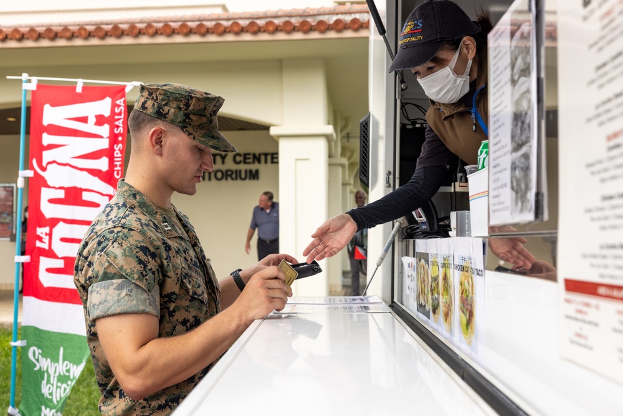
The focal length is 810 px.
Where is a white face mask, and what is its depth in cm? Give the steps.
Pixel: (447, 83)
Endpoints: (426, 95), (471, 67)
Size in pixels = sqrt((471 - 426)^2 + (95 - 67)^2) = 53 px
Real size: about 13.3 cm
Distance = focal length * real size / size in pixels = 810 * 13.3 / 53 = 203.3 cm
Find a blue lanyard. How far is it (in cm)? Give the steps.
Pixel: (478, 115)
Endpoints: (478, 88), (485, 135)
Size in pixels = sqrt((485 - 478)^2 + (135 - 88)^2) = 48 px
Real size: about 11.2 cm
Distance = focal length * real size / size in pixels = 810 * 11.2 / 48 = 189.0 cm
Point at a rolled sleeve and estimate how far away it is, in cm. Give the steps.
Pixel: (121, 299)
Endpoints: (88, 299), (159, 300)
Size in pixels = sqrt((159 - 88)^2 + (300 - 299)^2) = 71 px
Real size: about 15.6 cm
Distance = focal length * real size / size in pixels = 810 * 15.6 / 71 = 178.0 cm
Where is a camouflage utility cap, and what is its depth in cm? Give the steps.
Pixel: (185, 111)
Endpoints: (140, 87), (236, 149)
Size in pixels = sqrt((236 - 140)^2 + (149 - 87)^2) = 114 px
Real size: about 28.8 cm
Distance = focal length * real size / size in pixels = 810 * 28.8 / 114 = 204.6 cm
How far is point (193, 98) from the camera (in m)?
2.039
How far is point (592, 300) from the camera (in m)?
1.097
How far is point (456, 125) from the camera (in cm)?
209.6
